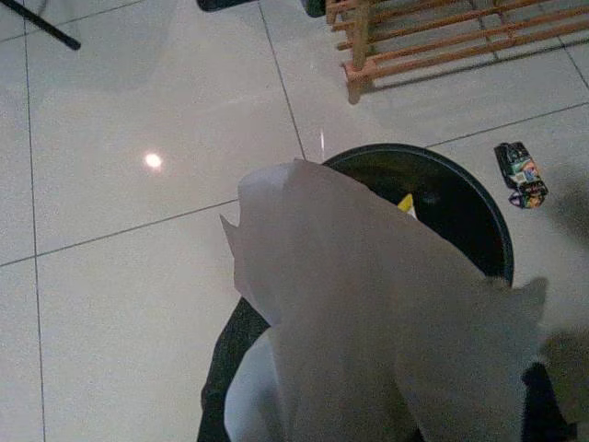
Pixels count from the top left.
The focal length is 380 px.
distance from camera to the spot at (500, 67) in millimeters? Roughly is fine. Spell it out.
seven hundred twenty-five millimetres
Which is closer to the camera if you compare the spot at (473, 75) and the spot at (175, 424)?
the spot at (175, 424)
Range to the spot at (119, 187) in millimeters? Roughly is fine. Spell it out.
seven hundred thirty-seven millimetres
